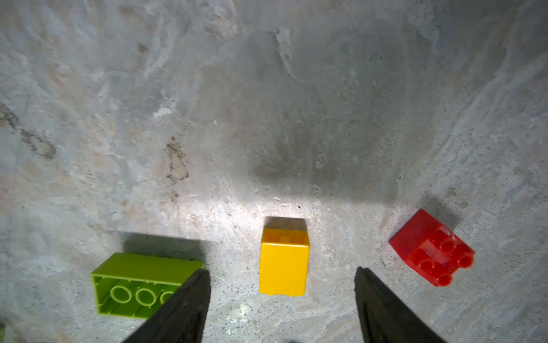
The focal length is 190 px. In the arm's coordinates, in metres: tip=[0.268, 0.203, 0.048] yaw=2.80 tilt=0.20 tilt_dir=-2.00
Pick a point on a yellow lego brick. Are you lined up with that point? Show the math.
Yellow lego brick: at (284, 244)
Where the gripper would land: (279, 240)
Offset right in the image ≈ 0.003 m
Offset up in the image ≈ -0.002 m
Image right, in the arm's axes = (cos(yaw), sin(yaw)) = (cos(2.80), sin(2.80)) = (-0.942, 0.335)
Image up, in the arm's axes = (-sin(yaw), cos(yaw)) = (-0.335, -0.942)
Move = offset right × image right + offset up × image up = 0.003 × (-0.942, 0.335) + (-0.002) × (-0.335, -0.942) = (-0.002, 0.003) m
Target = tip + move = (0.268, 0.203) + (-0.002, 0.003) = (0.266, 0.206) m
Length of the move = √((-0.002)² + 0.003²) = 0.004 m
Lined up (within 0.02 m)? 0.004 < 0.02, so yes
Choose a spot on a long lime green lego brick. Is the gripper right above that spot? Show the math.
Long lime green lego brick: at (136, 281)
Where the gripper would land: (279, 240)
Offset right in the image ≈ -0.098 m
Offset up in the image ≈ -0.029 m
Image right, in the arm's axes = (cos(yaw), sin(yaw)) = (cos(2.80), sin(2.80)) = (-0.942, 0.335)
Image up, in the arm's axes = (-sin(yaw), cos(yaw)) = (-0.335, -0.942)
Move = offset right × image right + offset up × image up = -0.098 × (-0.942, 0.335) + (-0.029) × (-0.335, -0.942) = (0.102, -0.006) m
Target = tip + move = (0.268, 0.203) + (0.102, -0.006) = (0.370, 0.197) m
Length of the move = √(0.102² + (-0.006)²) = 0.102 m
Lined up (within 0.02 m)? 0.102 ≥ 0.02, so no
